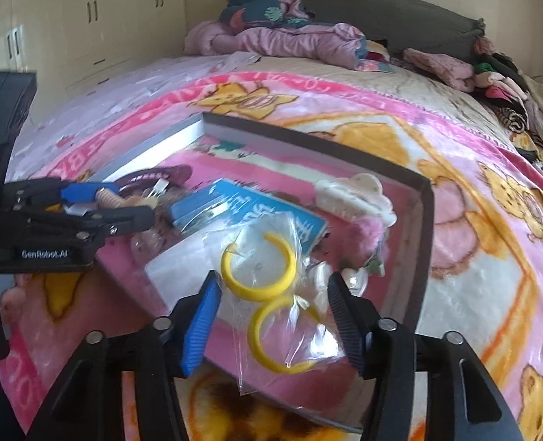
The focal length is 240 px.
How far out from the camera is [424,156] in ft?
1.025

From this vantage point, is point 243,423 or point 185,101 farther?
point 185,101

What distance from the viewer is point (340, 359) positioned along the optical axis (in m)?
0.128

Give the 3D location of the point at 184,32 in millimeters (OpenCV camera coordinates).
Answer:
(-1020, -2171, 2045)

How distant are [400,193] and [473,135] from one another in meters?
0.473

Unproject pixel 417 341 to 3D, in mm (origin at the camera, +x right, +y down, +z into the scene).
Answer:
(51, 42, 65)

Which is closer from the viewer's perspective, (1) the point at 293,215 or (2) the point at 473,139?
(1) the point at 293,215

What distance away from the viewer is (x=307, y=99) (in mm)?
453

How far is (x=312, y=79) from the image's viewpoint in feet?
1.798

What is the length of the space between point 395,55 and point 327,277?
74.31 inches

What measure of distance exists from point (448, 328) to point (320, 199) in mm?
156

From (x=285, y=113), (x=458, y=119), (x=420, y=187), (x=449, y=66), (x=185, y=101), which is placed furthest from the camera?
(x=449, y=66)

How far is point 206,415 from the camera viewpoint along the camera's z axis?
0.344 ft

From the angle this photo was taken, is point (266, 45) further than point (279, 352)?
Yes

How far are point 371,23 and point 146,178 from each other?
192.1 centimetres

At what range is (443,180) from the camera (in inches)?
10.59

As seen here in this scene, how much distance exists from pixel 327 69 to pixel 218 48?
0.736 metres

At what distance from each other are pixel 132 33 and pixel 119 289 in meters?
2.599

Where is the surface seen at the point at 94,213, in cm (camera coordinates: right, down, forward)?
(-10.5, -0.4, 11.5)

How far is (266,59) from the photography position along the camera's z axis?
0.967 meters

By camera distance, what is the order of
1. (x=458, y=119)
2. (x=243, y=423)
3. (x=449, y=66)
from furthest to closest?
1. (x=449, y=66)
2. (x=458, y=119)
3. (x=243, y=423)

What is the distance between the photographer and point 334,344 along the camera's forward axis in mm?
122

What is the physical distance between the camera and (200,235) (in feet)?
0.561
